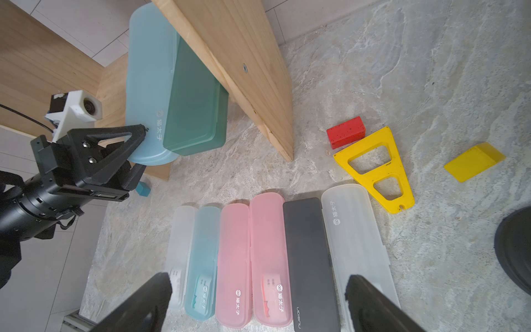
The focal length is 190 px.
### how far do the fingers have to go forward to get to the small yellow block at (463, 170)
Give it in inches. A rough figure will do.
approximately 7 inches

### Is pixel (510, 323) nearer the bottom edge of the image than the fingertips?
yes

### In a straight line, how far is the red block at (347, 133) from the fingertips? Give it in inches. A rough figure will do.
approximately 12 inches

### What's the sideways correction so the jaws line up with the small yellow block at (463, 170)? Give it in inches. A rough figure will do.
right: 11 inches

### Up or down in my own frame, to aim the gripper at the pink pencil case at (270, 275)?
down

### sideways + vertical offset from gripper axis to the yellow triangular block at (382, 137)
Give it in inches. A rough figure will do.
right: 8 inches, then up: 0 inches

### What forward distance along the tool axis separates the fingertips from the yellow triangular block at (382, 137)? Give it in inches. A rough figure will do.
approximately 10 inches

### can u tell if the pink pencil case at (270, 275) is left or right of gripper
right

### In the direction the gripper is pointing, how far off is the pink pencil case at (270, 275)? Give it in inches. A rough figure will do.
approximately 7 inches

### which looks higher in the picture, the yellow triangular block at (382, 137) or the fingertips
the yellow triangular block at (382, 137)

